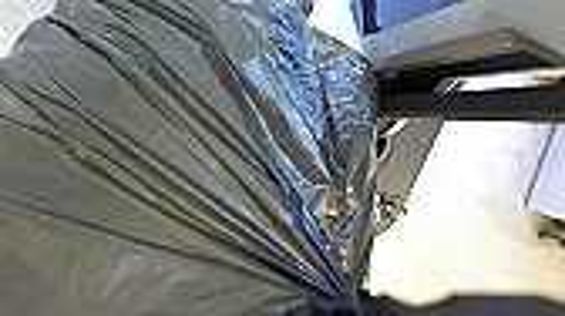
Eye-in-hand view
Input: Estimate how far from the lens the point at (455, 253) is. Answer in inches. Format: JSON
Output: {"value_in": 47.2}
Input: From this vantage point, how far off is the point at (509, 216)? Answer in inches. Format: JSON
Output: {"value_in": 51.3}
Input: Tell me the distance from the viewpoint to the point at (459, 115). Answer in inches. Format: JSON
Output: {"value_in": 8.2}
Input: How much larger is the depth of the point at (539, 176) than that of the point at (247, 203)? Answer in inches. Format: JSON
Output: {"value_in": 47.1}
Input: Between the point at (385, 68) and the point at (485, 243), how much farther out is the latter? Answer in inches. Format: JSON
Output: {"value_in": 40.0}
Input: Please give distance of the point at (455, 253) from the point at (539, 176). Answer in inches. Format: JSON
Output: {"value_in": 21.2}
